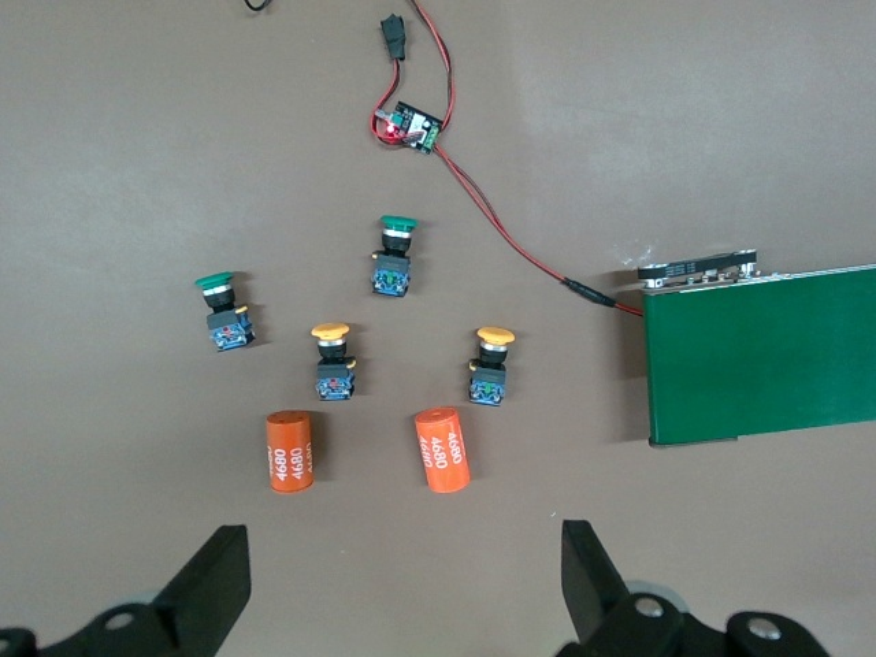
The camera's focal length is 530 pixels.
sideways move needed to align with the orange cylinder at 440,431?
right 0.3 inches
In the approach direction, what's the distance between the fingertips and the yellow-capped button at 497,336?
15.0 inches
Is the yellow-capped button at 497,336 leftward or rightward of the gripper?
right
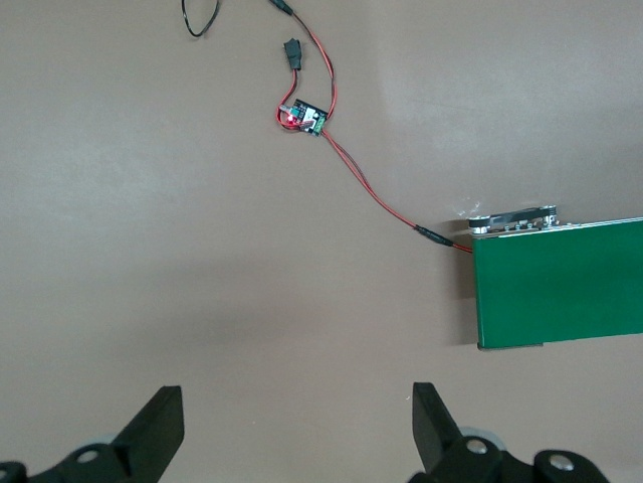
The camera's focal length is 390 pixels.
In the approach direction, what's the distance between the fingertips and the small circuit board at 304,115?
15.4 inches
